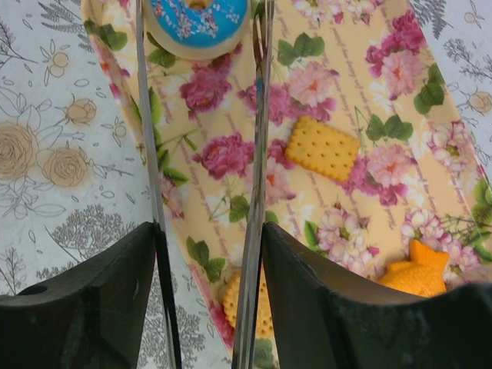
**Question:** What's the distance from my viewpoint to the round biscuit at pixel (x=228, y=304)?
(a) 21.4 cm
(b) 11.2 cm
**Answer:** a

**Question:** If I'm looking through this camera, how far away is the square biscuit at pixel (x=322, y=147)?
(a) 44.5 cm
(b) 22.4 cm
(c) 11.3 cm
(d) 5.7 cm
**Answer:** b

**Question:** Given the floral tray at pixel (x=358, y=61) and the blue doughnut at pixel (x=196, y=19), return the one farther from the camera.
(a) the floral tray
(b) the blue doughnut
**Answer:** a

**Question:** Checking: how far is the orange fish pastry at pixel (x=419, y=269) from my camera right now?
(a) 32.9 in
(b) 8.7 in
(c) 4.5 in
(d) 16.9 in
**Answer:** b

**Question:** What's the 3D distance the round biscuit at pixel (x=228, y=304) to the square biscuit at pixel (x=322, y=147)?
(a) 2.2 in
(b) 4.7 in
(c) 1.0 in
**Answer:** b

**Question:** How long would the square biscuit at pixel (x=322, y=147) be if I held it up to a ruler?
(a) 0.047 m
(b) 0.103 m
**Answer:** a

